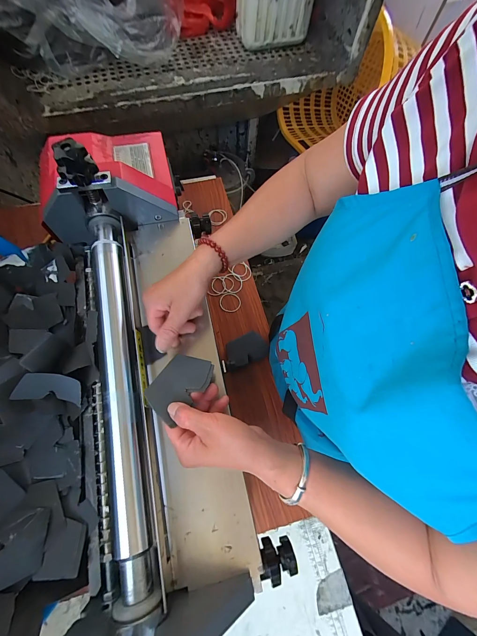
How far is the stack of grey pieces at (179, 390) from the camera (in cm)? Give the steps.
Endpoints: (209, 361), (160, 418)
Physical span ≈ 9.1 cm
Apparent span = √((209 - 160)² + (418 - 361)²) = 75 px
Focal length ≈ 270 px
Depth = focal length · physical span / apparent span = 270 · 9.1 / 75 = 32.8 cm
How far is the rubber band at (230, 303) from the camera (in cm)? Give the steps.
Endpoints: (218, 303), (241, 303)
Physical span ≈ 5.2 cm
Apparent span = 241 - 218 = 23 px
Depth = focal length · physical span / apparent span = 270 · 5.2 / 23 = 61.0 cm
